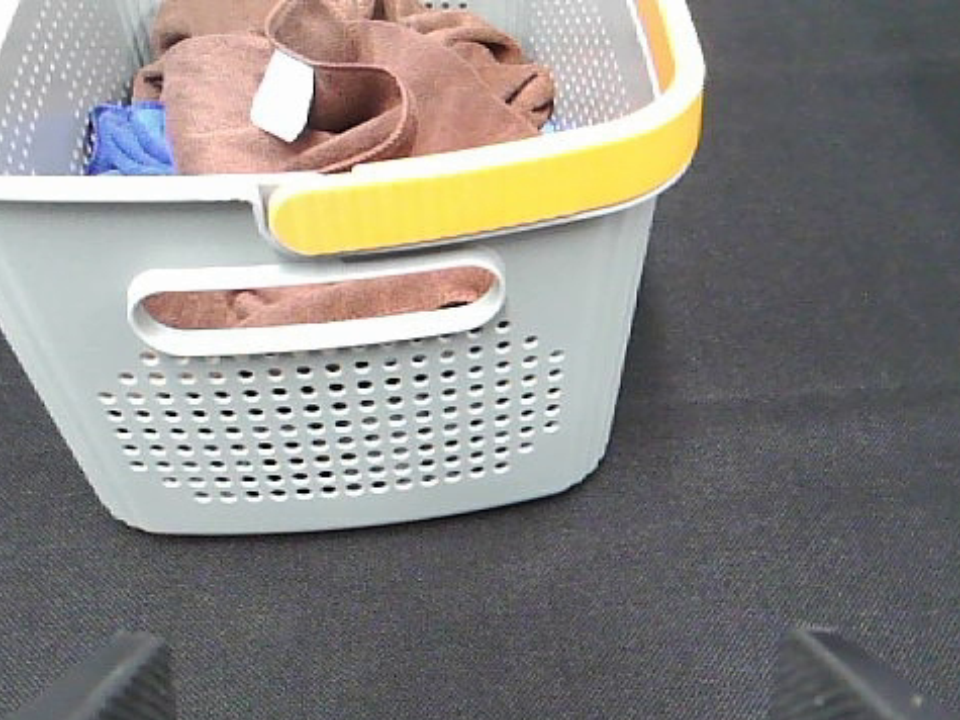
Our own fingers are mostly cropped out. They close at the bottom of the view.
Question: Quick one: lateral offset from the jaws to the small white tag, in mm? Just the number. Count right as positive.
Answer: -79

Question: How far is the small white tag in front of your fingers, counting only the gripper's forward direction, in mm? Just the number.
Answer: 375

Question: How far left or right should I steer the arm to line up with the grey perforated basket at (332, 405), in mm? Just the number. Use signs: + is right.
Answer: -46

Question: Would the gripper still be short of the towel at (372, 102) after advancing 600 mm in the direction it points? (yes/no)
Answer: no

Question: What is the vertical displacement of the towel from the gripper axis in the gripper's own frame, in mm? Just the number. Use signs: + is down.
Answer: -55

